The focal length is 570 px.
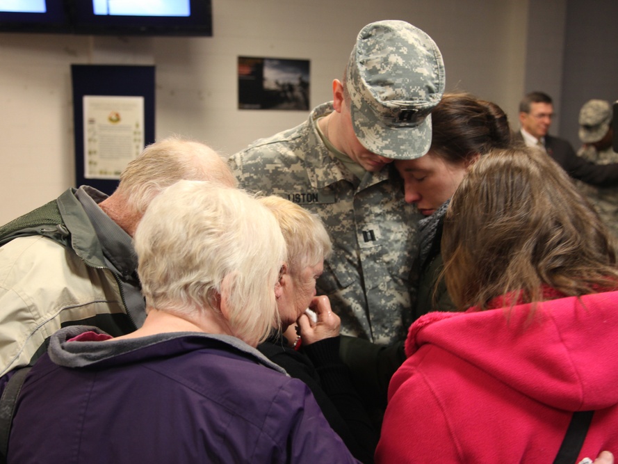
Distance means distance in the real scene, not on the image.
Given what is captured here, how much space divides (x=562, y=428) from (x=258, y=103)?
3644 mm

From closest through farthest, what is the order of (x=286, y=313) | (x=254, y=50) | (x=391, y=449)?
1. (x=391, y=449)
2. (x=286, y=313)
3. (x=254, y=50)

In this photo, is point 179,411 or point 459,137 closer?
point 179,411

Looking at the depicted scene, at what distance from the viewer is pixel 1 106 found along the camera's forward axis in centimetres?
384

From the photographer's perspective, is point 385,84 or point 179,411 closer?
point 179,411

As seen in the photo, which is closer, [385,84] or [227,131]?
[385,84]

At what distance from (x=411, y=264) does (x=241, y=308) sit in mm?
956

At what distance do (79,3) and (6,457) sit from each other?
3.22m

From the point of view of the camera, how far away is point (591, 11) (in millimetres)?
5028

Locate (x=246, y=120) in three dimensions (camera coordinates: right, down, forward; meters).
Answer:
(-0.47, -0.83, 4.28)

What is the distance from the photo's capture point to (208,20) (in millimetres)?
3670

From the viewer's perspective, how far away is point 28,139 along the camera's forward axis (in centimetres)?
391

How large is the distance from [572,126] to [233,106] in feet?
9.97

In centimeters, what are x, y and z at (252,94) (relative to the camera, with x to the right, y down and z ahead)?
(-42, -101, 425)

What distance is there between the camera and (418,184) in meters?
1.80

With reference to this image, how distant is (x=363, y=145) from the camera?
5.50ft

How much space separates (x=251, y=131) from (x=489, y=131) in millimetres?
2798

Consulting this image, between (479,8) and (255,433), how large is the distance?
455 cm

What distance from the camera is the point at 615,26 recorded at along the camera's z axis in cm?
510

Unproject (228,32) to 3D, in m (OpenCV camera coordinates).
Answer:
(-0.58, -1.45, 4.17)

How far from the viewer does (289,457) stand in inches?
36.5

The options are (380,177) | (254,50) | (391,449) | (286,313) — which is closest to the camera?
(391,449)

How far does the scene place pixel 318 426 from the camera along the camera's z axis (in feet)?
3.16
